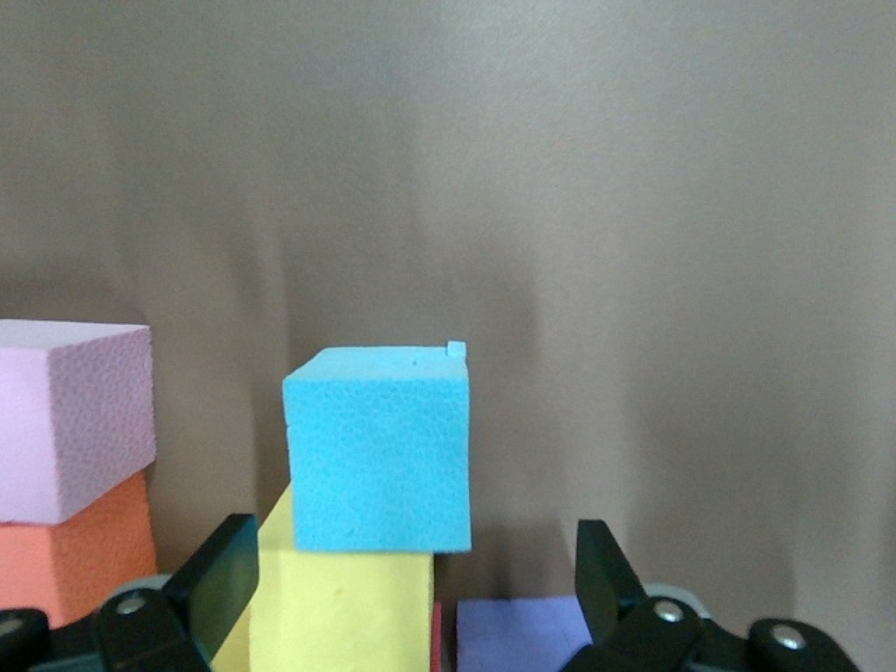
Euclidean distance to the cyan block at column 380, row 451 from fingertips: 3 cm
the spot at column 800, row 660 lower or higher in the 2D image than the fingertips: lower
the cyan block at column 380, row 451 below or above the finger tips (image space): above
